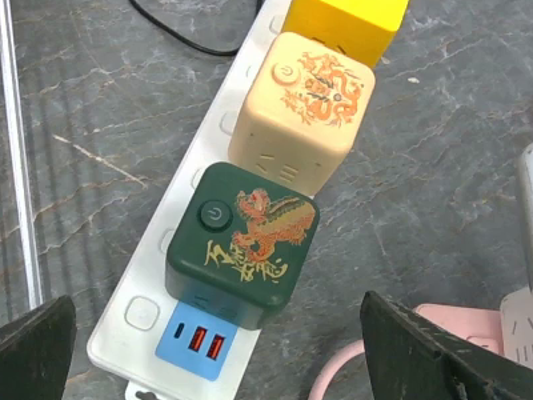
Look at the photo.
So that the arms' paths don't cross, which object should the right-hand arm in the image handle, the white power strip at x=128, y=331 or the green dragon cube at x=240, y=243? the green dragon cube
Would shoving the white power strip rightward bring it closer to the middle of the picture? yes
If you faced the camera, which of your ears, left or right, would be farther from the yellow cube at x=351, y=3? right
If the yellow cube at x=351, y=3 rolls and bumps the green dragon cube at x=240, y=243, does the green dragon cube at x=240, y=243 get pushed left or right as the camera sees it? left
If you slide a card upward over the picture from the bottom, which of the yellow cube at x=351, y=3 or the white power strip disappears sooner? the white power strip
